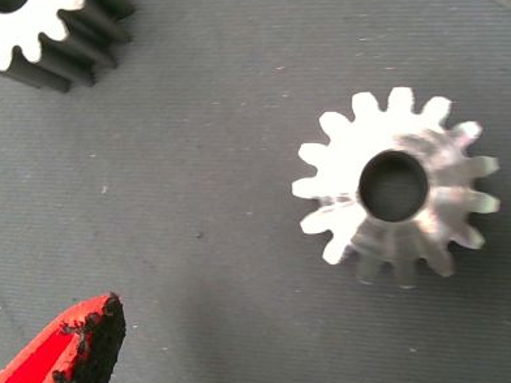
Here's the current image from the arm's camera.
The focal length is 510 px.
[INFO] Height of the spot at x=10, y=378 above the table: 6 cm.
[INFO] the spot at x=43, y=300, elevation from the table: 0 cm.
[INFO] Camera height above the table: 13 cm.
